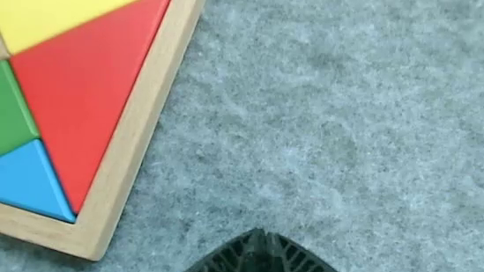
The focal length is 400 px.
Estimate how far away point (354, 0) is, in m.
0.170
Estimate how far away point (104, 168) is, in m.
0.143
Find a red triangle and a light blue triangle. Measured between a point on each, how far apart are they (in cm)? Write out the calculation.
Red triangle: at (77, 77), depth: about 14.9 cm
Light blue triangle: at (30, 187), depth: about 13.9 cm
Offset across the image: about 4.2 cm
Depth offset = 14.9 - 13.9 = 1.0 cm
Straight-line distance = sqrt(offset across the image^2 + depth offset^2) = sqrt(4.2^2 + 1.0^2) = 4.3 cm
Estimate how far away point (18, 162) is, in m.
0.141
